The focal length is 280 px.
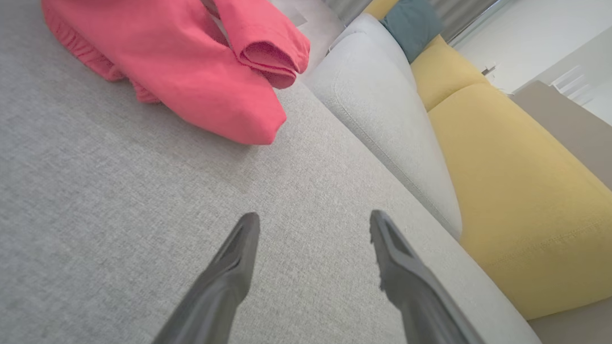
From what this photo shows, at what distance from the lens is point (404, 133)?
0.718 metres

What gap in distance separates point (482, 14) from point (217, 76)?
3.851 m

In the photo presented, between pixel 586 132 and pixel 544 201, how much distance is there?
703 millimetres

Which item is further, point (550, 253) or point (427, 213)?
point (550, 253)

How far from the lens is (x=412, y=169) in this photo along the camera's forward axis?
66.6 centimetres

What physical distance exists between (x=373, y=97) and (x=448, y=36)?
10.568ft

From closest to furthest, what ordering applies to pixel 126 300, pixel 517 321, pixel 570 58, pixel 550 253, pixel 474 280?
pixel 126 300
pixel 474 280
pixel 517 321
pixel 550 253
pixel 570 58

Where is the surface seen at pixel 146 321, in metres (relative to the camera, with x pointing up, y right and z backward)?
(-0.070, -0.075, -0.124)

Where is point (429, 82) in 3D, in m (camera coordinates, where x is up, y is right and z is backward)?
(0.610, 0.836, -1.911)

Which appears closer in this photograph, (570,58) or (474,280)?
(474,280)

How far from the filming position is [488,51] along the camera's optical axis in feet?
7.487

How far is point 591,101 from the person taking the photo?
149.1 centimetres

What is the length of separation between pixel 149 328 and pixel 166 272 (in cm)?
2.7

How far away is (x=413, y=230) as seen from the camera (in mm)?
355

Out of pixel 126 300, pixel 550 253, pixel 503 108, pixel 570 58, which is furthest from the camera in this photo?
pixel 570 58

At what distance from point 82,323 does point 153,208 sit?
0.205 feet

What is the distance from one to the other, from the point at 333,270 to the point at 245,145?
124 millimetres

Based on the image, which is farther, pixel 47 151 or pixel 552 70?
pixel 552 70

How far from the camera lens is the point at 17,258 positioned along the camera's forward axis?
4.29 inches

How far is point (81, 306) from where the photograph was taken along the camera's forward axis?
113 millimetres

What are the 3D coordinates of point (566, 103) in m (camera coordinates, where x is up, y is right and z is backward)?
(0.331, 1.233, -1.269)

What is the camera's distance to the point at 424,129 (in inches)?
37.26

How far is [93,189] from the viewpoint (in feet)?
0.463
